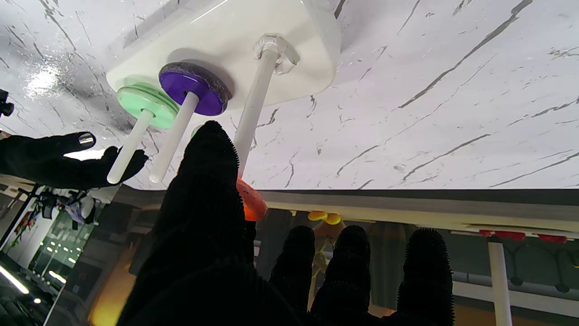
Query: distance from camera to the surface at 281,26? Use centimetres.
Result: 14.0 centimetres
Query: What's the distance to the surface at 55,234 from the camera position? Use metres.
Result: 4.183 metres
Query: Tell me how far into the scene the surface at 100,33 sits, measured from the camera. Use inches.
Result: 8.9 inches
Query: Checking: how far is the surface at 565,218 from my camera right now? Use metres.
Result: 0.432 metres
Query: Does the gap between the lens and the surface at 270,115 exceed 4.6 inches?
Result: Yep
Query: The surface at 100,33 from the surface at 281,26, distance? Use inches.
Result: 7.7 inches
